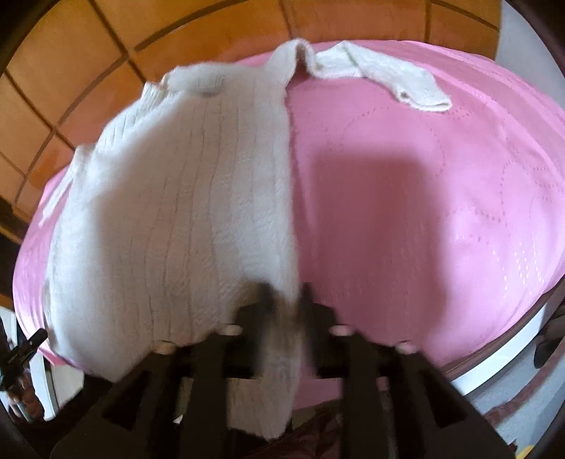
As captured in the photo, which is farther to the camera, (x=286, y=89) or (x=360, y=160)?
(x=286, y=89)

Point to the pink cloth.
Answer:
[441, 212]

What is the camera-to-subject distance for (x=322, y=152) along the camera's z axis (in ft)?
0.517

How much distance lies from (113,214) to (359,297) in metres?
0.198

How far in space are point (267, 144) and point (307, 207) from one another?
0.058 meters

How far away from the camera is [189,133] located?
172 mm

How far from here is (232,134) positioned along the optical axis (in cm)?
16.3

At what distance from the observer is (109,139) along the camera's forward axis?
202 millimetres

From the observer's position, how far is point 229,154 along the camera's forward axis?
0.502 feet

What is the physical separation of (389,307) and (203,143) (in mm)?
182

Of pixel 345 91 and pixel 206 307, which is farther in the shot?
pixel 345 91

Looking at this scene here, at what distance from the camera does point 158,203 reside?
0.143m

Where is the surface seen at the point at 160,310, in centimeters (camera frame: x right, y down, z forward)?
(-7.3, 4.6, 10.9)

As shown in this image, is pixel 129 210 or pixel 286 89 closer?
pixel 129 210

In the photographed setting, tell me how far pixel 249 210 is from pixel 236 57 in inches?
16.81

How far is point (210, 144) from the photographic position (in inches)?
6.37

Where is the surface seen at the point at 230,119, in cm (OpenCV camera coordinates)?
(-4.6, -10.1, 17.0)

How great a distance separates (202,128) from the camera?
0.565 ft

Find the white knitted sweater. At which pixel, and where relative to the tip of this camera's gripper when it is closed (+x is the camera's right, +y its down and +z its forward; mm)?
(183, 219), offset (-67, -45, 5)
